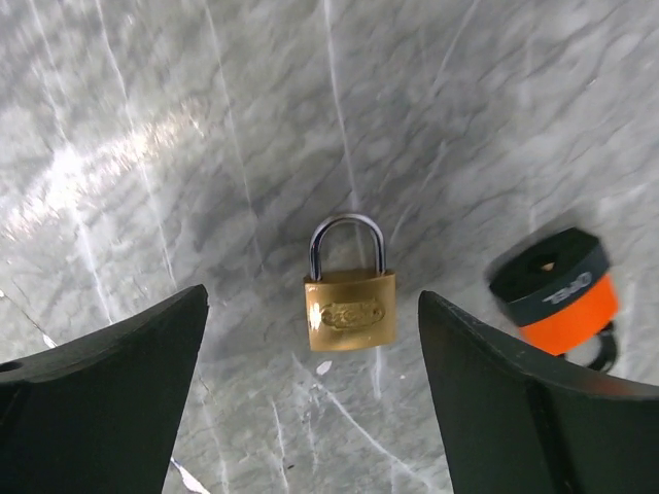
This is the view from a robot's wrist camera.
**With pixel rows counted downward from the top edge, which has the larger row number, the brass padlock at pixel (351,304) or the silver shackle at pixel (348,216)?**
The brass padlock.

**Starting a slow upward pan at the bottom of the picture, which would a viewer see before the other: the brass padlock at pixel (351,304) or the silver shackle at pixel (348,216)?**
The brass padlock.

